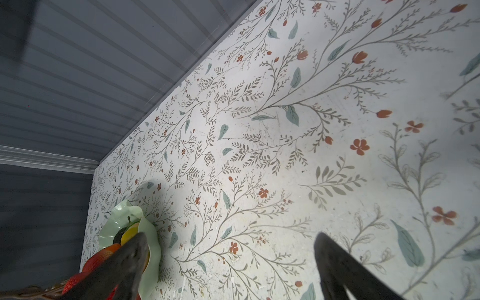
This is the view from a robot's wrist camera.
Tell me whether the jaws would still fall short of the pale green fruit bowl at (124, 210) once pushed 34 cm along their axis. no
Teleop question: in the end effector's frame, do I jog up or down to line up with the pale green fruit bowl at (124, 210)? down
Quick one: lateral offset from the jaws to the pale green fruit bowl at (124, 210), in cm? left: 23.4
